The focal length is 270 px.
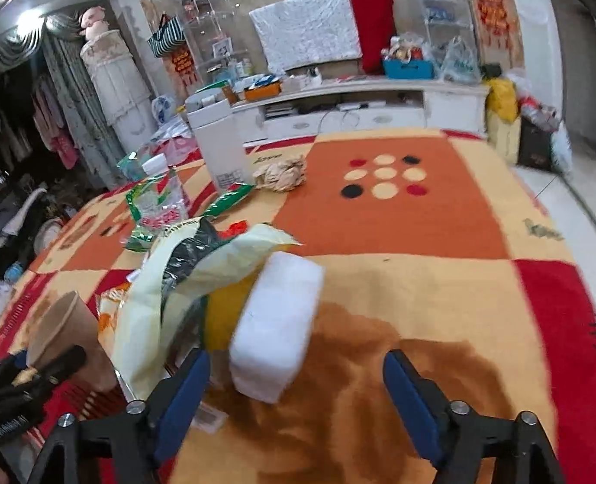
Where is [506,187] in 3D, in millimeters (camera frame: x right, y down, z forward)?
(282, -88, 278)

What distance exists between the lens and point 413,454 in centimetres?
10.4

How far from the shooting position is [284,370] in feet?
0.32

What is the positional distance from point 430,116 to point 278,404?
1.75 m

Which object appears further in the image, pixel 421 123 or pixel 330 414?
pixel 421 123

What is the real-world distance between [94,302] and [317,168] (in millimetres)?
389

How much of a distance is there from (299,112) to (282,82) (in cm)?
27.2

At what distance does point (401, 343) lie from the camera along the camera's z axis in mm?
164

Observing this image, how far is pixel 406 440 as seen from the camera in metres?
0.11

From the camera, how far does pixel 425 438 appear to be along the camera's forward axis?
0.06 meters

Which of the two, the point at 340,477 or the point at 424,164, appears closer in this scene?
the point at 340,477

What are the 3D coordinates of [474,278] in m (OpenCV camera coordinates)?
(0.149, 0.025, 0.188)

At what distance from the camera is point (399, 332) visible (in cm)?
17.2

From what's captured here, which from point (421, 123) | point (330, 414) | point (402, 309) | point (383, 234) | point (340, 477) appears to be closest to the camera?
point (340, 477)

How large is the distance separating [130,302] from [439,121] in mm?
1791

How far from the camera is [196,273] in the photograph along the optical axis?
11.2cm

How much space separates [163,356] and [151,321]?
0.077 ft

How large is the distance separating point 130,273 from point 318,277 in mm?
314

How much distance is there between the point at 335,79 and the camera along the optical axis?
1631 mm

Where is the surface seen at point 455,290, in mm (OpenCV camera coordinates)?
(126, 34, 185)

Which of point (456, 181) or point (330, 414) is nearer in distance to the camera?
point (330, 414)

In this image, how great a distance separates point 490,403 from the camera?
0.11m

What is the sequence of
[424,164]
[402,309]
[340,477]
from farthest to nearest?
[424,164] > [402,309] > [340,477]
